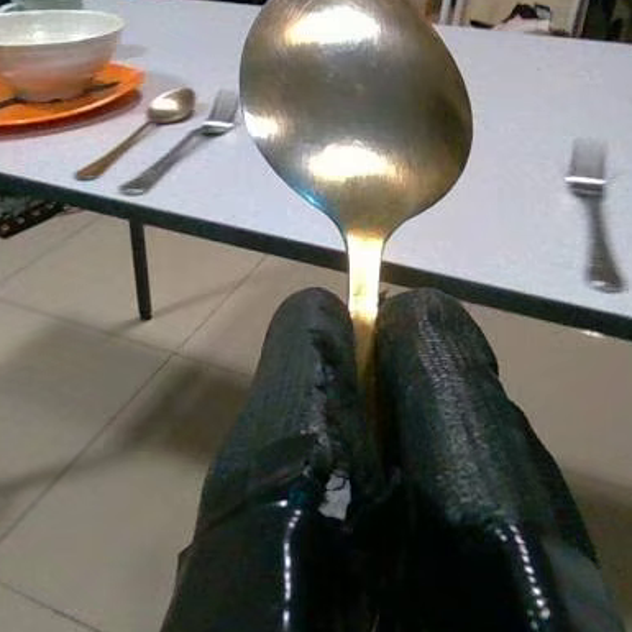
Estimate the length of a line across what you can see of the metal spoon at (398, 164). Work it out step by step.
Real size ≈ 3.3 cm
Edges: (311, 203), (472, 132)
Size in the image = √((472 − 311)² + (203 − 132)²) = 176 px
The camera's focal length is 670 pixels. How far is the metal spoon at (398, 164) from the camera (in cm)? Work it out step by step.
Depth = focal length × real size / size in the image = 670 × 3.3 / 176 = 12.6 cm
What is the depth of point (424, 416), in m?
0.07
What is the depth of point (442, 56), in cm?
12.5
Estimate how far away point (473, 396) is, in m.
0.07
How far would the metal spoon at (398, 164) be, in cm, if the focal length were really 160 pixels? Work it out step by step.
Depth = focal length × real size / size in the image = 160 × 3.3 / 176 = 3.0 cm
